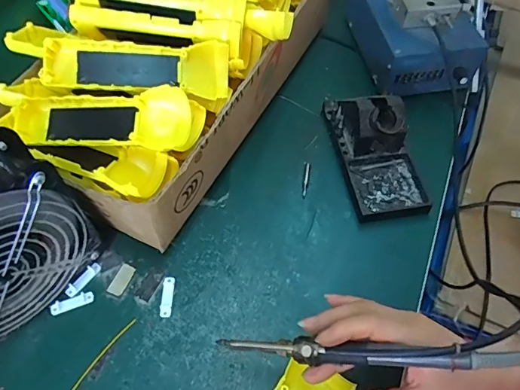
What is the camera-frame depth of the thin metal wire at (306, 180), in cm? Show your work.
Edges: (308, 162), (303, 198)
Actual size across the view ≈ 4.0 cm
Apparent size = √((308 − 303)² + (198 − 162)²) = 36 px
Focal length ≈ 430 px
Depth = focal length × actual size / apparent size = 430 × 4.0 / 36 = 47.8 cm
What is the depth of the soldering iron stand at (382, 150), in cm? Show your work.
Edges: (361, 96), (394, 217)
Actual size across the view ≈ 13.1 cm
Apparent size = √((394 − 361)² + (217 − 96)²) = 125 px
Depth = focal length × actual size / apparent size = 430 × 13.1 / 125 = 45.1 cm
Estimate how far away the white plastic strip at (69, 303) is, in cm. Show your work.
Edges: (49, 311), (94, 295)
Actual size across the view ≈ 4.2 cm
Apparent size = √((94 − 49)² + (311 − 295)²) = 48 px
Depth = focal length × actual size / apparent size = 430 × 4.2 / 48 = 37.6 cm
